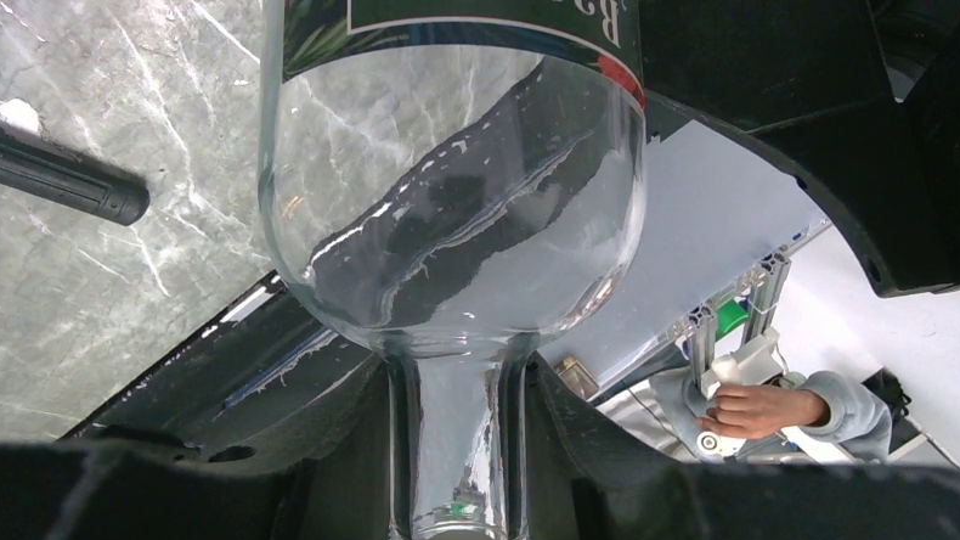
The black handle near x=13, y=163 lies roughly 17.7 centimetres from the fingertips.
